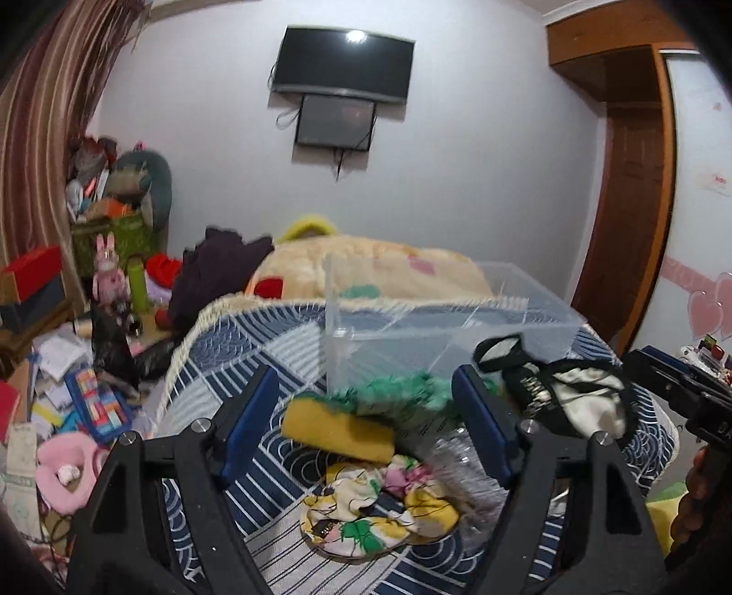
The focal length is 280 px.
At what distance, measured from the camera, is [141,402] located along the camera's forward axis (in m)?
0.416

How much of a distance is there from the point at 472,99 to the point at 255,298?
5.714ft

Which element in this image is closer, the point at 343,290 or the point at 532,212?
the point at 343,290

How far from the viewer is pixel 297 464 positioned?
0.546 feet

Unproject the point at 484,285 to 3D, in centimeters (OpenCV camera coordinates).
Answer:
(16.5, -1.6, 37.0)

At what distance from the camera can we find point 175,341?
0.552 metres

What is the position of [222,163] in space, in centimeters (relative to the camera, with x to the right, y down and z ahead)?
(-80.7, -74.5, 129.3)

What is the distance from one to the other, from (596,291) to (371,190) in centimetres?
194.5

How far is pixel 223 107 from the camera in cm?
115.3

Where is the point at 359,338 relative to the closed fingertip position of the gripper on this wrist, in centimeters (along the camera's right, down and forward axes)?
(-0.4, -0.7, 5.6)

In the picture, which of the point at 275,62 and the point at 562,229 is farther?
the point at 562,229

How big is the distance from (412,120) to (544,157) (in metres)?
1.021

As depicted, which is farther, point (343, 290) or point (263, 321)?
point (343, 290)

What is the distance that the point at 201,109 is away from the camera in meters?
1.122

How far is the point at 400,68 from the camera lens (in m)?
1.159

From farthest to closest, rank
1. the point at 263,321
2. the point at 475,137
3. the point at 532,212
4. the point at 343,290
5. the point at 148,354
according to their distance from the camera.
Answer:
the point at 532,212
the point at 475,137
the point at 148,354
the point at 343,290
the point at 263,321

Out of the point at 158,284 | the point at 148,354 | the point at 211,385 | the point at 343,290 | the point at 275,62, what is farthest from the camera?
the point at 275,62

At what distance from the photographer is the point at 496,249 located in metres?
1.772

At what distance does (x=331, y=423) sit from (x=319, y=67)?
161.1 centimetres

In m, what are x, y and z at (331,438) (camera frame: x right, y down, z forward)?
(-0.020, 0.082, 0.148)

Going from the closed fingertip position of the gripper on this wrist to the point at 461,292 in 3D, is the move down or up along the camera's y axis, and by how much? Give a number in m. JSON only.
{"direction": "up", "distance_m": 0.041}

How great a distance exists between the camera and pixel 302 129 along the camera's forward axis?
124.2 centimetres

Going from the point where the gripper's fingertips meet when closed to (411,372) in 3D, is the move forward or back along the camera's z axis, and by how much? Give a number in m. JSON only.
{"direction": "forward", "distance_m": 0.080}

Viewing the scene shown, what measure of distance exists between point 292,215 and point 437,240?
88.3 centimetres

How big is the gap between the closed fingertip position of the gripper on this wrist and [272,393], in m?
0.047

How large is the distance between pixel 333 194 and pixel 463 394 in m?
1.529

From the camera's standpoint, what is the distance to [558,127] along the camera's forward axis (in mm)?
1439
